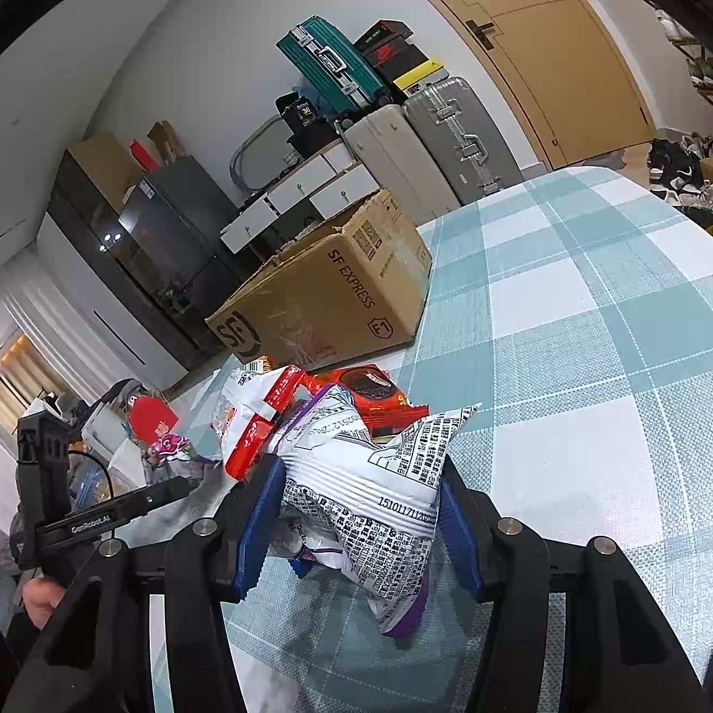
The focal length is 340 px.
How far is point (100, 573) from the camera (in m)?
0.051
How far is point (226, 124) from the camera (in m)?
1.908
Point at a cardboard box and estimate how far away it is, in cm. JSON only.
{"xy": [344, 293], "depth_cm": 27.8}
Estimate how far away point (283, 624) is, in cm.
16.3
